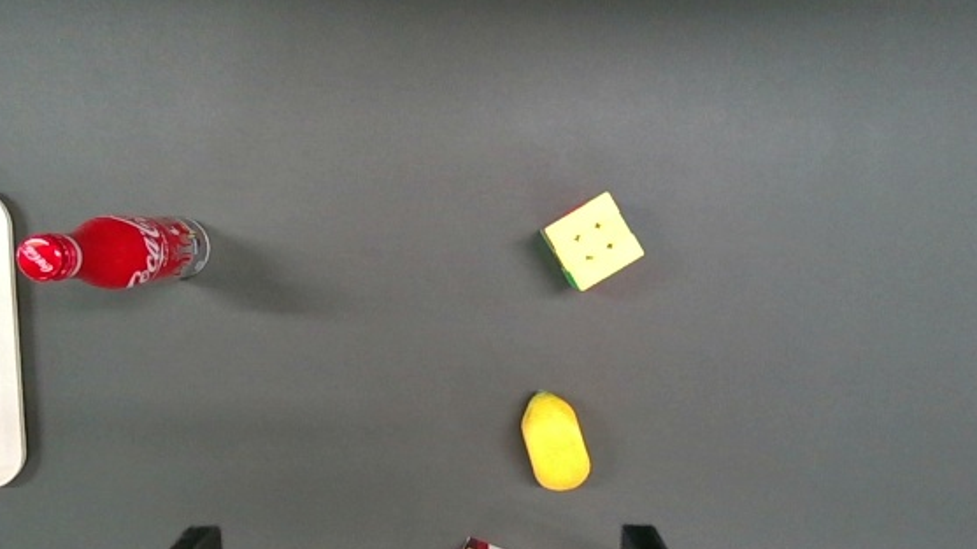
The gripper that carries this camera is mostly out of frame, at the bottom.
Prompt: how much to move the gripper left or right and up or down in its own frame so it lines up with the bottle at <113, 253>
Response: left: 8.7 inches and up: 2.0 inches

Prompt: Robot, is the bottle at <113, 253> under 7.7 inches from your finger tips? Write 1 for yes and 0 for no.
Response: 0

